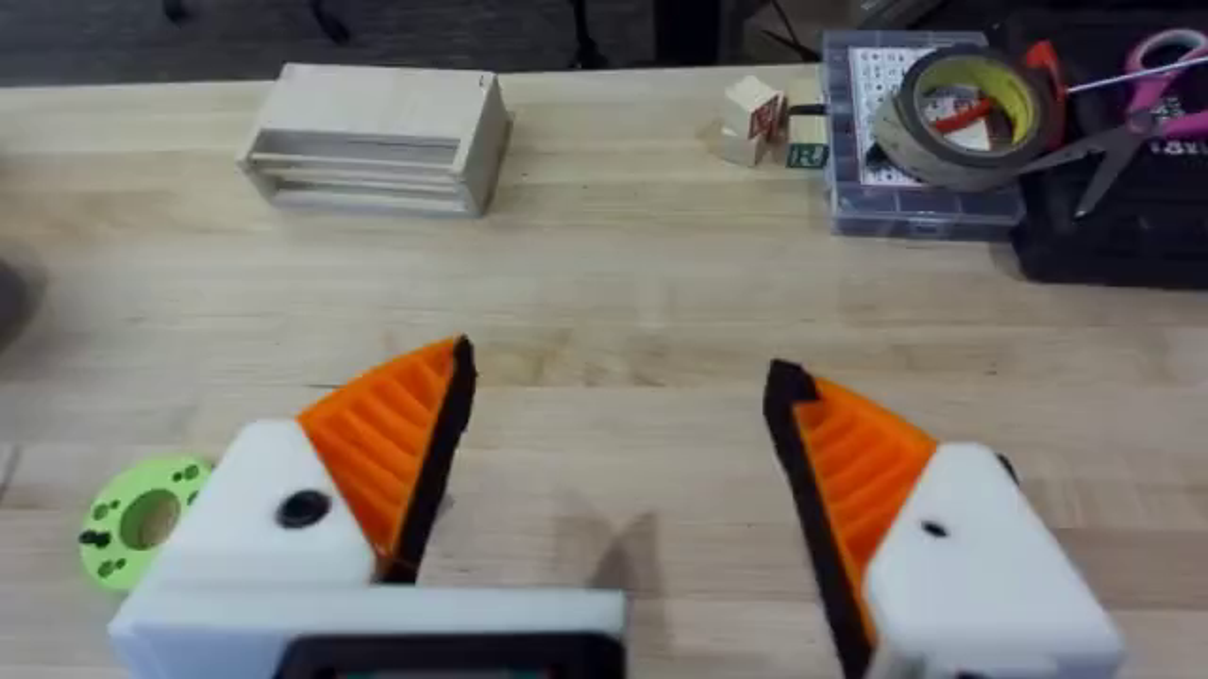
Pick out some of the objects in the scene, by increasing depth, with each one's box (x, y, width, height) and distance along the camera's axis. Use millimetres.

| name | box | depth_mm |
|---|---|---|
| green round plastic part | [77, 456, 134, 136] | 431 |
| black plastic case | [991, 9, 217, 280] | 442 |
| pink scissors | [1023, 28, 185, 189] | 460 |
| roll of tape | [874, 45, 181, 145] | 483 |
| small wooden block | [721, 75, 60, 63] | 515 |
| wooden box | [238, 64, 272, 151] | 530 |
| dark round object | [0, 260, 34, 87] | 547 |
| small wooden block | [702, 121, 64, 47] | 552 |

